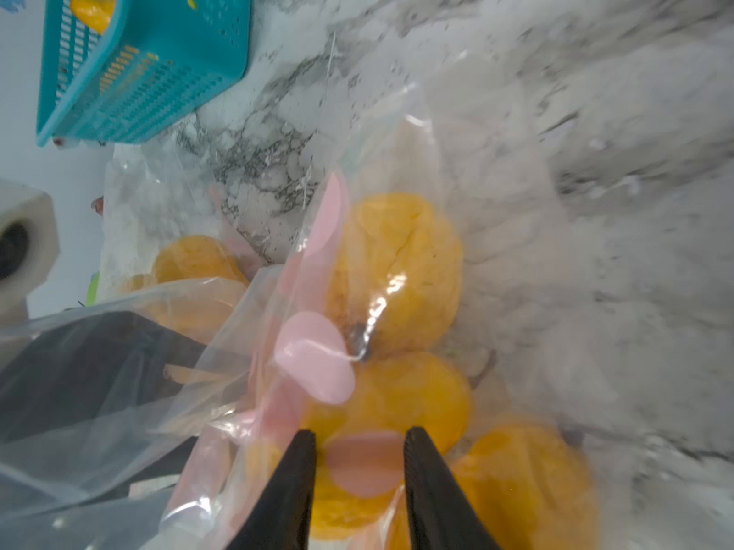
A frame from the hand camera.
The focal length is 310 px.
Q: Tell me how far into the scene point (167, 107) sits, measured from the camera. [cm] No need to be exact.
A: Approx. 32cm.
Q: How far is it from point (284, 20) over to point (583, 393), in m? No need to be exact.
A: Approx. 0.32m.
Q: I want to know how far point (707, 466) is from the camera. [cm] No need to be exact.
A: Approx. 11cm.
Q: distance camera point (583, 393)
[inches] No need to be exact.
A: Approx. 5in.
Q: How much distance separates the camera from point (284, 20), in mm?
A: Approx. 254mm.
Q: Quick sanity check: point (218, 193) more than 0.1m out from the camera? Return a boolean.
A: True
